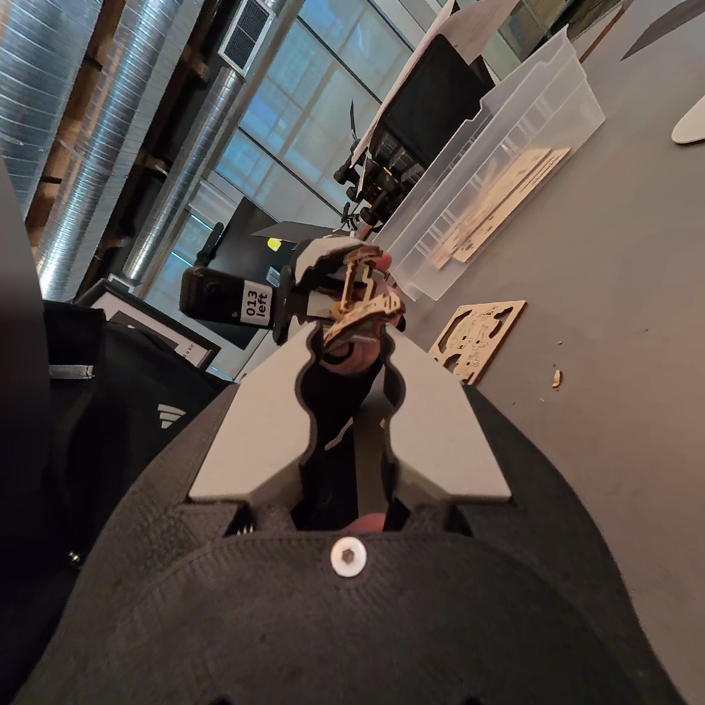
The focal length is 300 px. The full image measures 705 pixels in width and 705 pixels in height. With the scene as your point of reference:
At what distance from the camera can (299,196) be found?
468.9 centimetres

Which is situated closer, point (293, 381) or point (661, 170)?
point (293, 381)

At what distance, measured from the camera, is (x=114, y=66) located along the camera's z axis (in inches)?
91.41

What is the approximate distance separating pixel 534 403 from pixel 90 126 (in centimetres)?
376.2

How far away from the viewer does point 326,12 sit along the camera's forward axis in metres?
3.843

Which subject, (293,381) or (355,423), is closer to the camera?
(293,381)

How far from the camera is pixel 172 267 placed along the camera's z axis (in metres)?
4.771

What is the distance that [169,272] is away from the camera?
188.06 inches

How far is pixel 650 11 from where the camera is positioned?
398mm

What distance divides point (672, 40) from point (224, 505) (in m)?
0.573

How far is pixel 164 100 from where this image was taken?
333.9cm

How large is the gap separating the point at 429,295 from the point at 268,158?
5150 millimetres

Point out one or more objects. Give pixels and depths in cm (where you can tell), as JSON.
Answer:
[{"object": "clear bin", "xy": [496, 152]}, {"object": "punched wooden sheet", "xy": [477, 337], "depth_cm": 28.0}]

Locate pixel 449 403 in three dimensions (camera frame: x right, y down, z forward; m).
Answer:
(0.028, 0.015, 0.086)

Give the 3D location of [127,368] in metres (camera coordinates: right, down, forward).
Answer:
(-0.231, 0.016, 0.304)

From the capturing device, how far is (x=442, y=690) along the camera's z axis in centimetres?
3.7

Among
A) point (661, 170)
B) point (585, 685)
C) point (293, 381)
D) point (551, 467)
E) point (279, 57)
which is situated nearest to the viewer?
point (585, 685)

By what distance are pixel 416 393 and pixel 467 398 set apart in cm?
1.5
